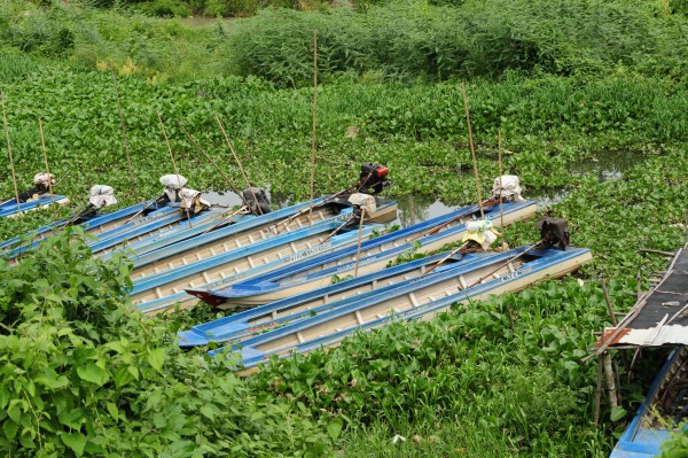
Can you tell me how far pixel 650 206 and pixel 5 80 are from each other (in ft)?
51.5

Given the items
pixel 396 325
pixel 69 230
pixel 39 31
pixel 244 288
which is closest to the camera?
pixel 69 230

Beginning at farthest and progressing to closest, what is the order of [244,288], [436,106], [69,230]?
1. [436,106]
2. [244,288]
3. [69,230]

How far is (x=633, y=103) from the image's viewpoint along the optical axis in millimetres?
17062

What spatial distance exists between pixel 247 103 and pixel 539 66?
591 cm

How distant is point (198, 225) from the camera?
13.3 m

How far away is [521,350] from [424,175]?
7338mm

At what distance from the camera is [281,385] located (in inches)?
325

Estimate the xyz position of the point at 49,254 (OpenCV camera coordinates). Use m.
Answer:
(-2.12, 0.18, 6.90)

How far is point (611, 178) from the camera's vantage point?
15375 mm

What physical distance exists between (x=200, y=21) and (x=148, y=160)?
13873mm

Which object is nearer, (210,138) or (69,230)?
(69,230)

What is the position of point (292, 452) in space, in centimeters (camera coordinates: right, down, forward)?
(-37, 161, 686)

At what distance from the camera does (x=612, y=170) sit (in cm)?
1584

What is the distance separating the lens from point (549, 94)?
17641mm

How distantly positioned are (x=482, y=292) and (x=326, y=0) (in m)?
20.3

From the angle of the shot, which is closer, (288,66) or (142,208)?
(142,208)

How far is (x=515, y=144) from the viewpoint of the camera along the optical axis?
16.6 m

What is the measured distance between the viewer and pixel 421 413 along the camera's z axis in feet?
26.1

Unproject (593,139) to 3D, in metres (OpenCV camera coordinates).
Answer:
(4.32, -1.55, 16.55)

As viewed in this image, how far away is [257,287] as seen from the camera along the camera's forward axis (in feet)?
35.8

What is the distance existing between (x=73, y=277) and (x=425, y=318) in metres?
4.33

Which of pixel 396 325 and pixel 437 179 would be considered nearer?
pixel 396 325
